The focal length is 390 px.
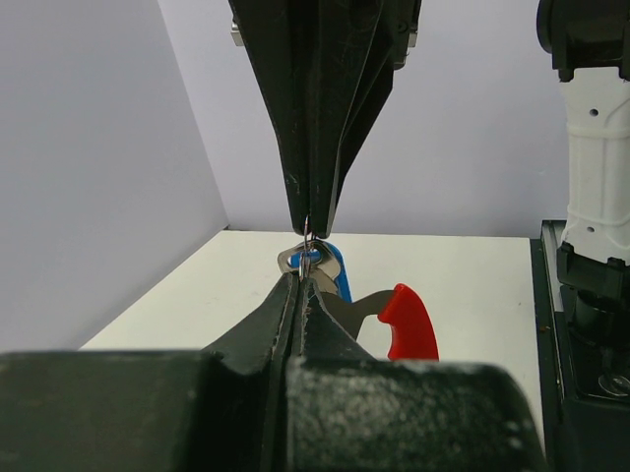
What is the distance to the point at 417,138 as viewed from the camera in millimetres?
742

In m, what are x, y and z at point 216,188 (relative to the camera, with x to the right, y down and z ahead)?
(-0.250, -0.135, 1.000)

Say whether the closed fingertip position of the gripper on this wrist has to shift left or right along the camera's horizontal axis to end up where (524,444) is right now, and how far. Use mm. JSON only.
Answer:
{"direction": "right", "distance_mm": 21}

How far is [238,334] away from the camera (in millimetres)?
89

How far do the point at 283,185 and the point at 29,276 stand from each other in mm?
528

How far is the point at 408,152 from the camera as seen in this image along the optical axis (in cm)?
76.3

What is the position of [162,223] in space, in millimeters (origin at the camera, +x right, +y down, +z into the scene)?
(-330, -37, 849)

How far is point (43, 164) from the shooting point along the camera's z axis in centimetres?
62.4

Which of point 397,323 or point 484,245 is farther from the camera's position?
point 484,245

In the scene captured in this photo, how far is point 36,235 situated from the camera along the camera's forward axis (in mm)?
618

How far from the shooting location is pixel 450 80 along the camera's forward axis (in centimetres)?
66.9

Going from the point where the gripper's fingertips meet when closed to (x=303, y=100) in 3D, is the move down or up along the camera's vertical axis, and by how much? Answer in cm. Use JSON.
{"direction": "up", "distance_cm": 6.3}

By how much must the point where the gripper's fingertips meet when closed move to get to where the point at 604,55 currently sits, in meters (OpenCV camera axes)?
(0.232, -0.161, 0.149)

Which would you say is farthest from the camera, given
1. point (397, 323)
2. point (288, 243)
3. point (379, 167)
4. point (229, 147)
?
point (229, 147)

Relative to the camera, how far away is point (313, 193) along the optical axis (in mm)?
141

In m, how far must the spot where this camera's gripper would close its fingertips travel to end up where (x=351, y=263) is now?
0.602

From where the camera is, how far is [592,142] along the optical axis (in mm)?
336

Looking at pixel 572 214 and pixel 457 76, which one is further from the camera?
pixel 457 76

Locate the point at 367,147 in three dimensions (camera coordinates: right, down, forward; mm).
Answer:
(112, -189, 791)

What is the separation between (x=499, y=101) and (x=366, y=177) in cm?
28.5

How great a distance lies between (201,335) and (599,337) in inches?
21.95

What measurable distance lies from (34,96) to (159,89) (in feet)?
0.865

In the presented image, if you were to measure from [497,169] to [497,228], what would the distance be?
0.124 meters

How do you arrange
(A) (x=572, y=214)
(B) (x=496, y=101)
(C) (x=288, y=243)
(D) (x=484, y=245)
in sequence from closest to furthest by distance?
(A) (x=572, y=214), (B) (x=496, y=101), (D) (x=484, y=245), (C) (x=288, y=243)

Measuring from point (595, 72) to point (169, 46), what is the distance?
0.815 m

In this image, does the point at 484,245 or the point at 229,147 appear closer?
the point at 484,245

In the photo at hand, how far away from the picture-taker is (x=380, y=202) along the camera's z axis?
841 mm
